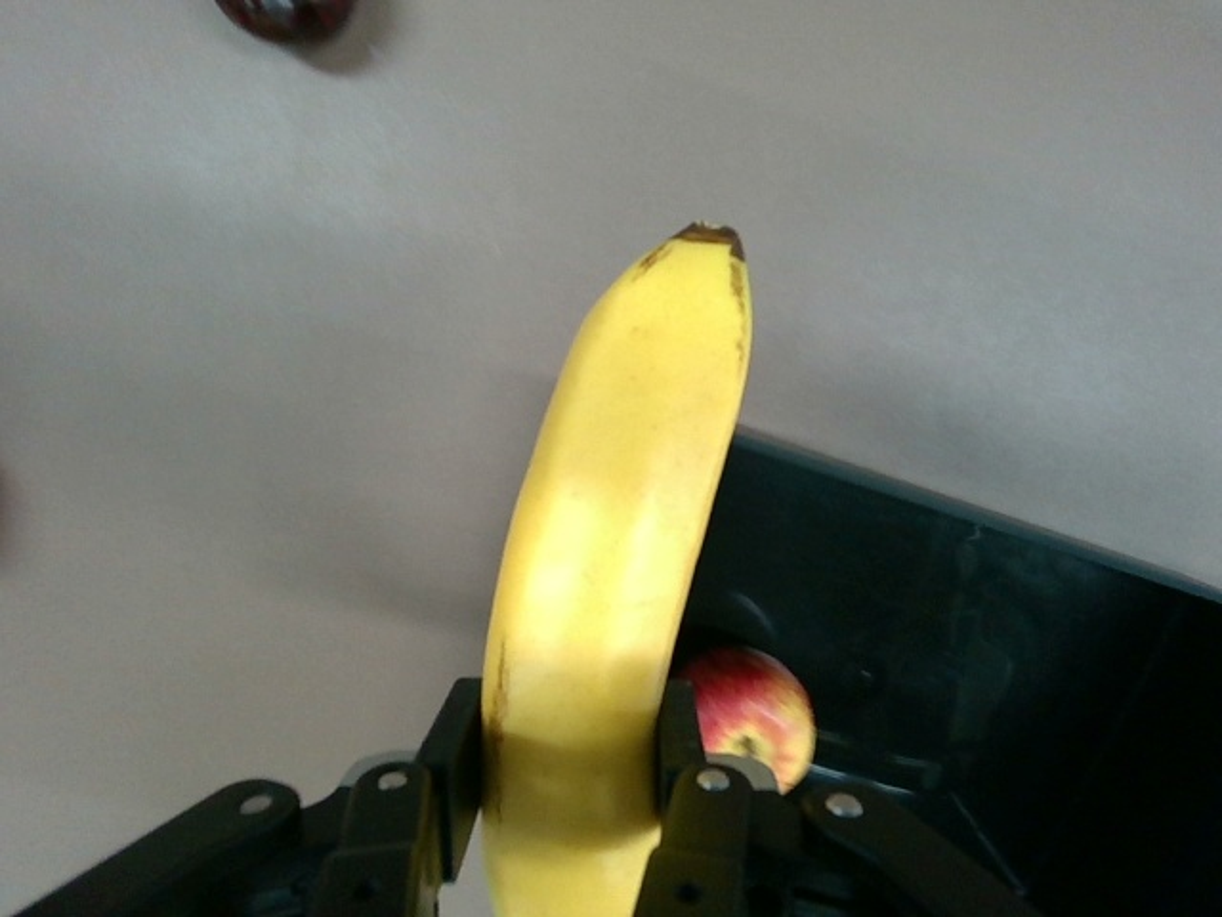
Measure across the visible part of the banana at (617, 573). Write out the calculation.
Physical size ≈ 3.5 cm
Opposite edges: (505, 553), (687, 587)
Size in pixels = √((687 - 505)² + (587 - 553)²) = 185 px
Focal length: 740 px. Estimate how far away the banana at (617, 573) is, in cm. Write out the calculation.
Distance from the camera = focal length × physical size / size in pixels = 740 × 3.5 / 185 = 14.0 cm
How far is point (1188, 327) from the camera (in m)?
0.369
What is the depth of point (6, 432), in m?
0.383
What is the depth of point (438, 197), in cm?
35.5
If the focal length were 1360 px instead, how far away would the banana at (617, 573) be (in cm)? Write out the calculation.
Distance from the camera = focal length × physical size / size in pixels = 1360 × 3.5 / 185 = 25.7 cm
